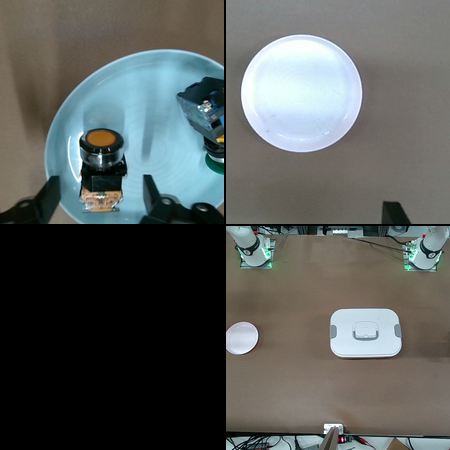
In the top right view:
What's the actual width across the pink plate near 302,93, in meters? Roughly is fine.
0.19 m

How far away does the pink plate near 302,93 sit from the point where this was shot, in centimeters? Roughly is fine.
54 cm

